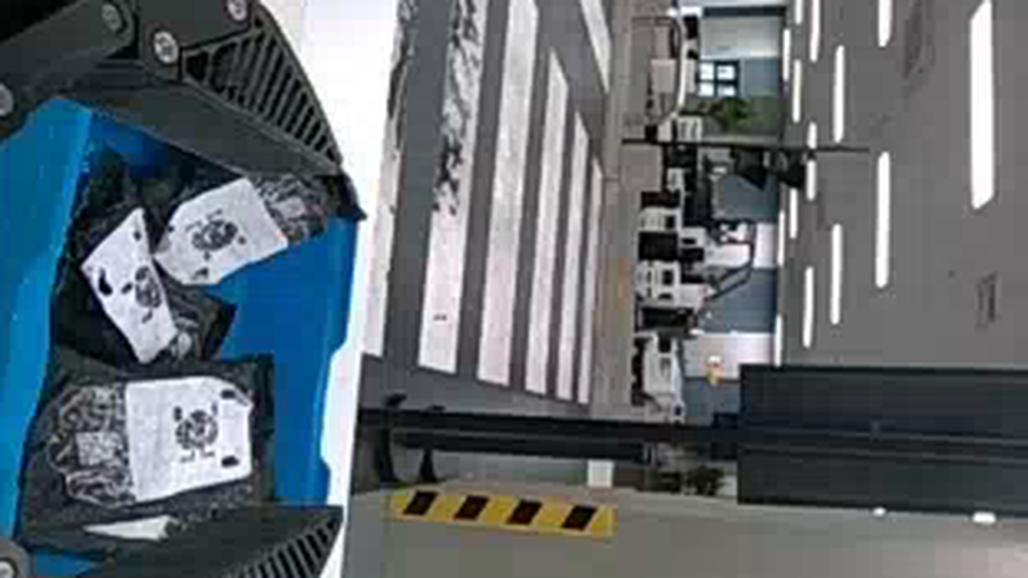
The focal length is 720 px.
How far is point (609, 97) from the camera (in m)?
6.799
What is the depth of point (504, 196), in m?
3.726
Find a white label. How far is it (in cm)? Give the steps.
Pixel: (186, 411)
Endpoints: (131, 442), (249, 432)
Apparent size = √((249 - 131)² + (442 - 432)²) = 118 px
Real size ≈ 6.1 cm
Distance = focal length · real size / apparent size = 720 · 6.1 / 118 = 37.2 cm
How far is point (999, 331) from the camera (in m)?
4.000
